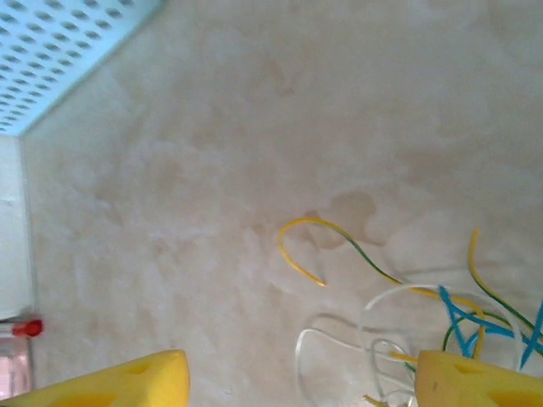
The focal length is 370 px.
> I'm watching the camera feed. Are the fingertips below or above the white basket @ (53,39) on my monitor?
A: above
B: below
B
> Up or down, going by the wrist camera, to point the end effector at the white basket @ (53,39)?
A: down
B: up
B
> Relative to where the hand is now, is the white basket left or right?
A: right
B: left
B
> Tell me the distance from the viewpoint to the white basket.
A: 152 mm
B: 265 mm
B
